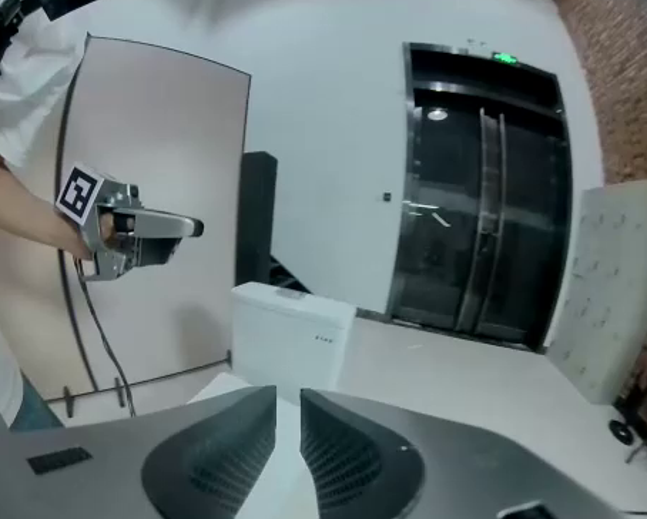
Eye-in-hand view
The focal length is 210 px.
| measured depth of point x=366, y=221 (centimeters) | 233 |
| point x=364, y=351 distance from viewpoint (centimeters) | 170 |
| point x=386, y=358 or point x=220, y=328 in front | point x=220, y=328 |
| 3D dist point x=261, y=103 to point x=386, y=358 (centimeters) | 326 |
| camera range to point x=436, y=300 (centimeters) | 233 |
